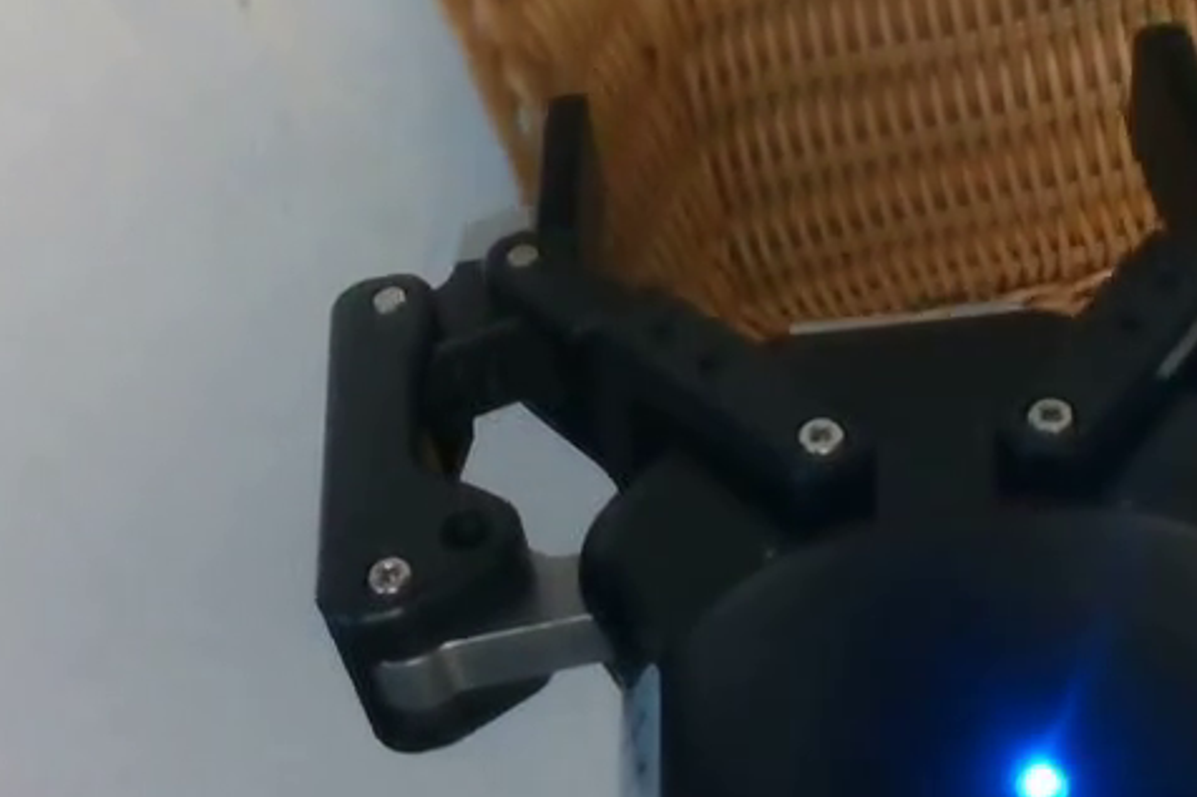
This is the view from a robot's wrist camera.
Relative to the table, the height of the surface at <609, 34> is 2.8cm.
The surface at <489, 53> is 5.9cm above the table.
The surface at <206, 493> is 0.0cm above the table.
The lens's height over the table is 34.1cm.
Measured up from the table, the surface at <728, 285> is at 1.7cm.
